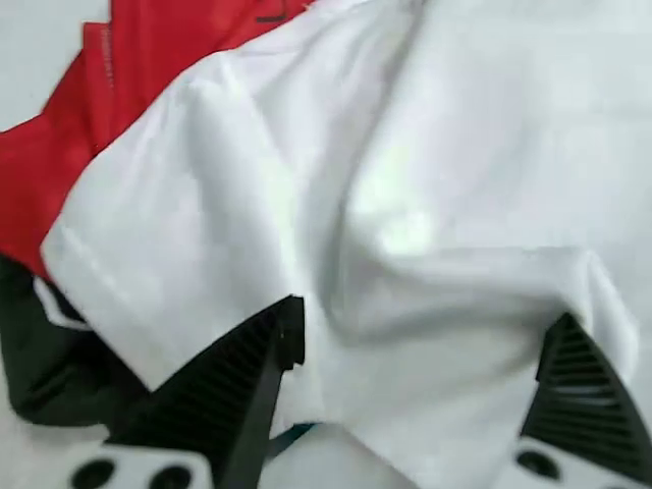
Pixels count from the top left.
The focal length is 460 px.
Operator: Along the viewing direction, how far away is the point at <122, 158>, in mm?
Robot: 175 mm
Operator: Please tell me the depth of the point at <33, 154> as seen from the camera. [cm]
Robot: 21.7 cm
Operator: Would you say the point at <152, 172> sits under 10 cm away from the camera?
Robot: no
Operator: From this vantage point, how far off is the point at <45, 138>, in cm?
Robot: 22.3 cm
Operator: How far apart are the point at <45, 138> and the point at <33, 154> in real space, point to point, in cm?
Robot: 1.1 cm
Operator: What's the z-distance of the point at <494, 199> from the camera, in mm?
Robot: 169 mm
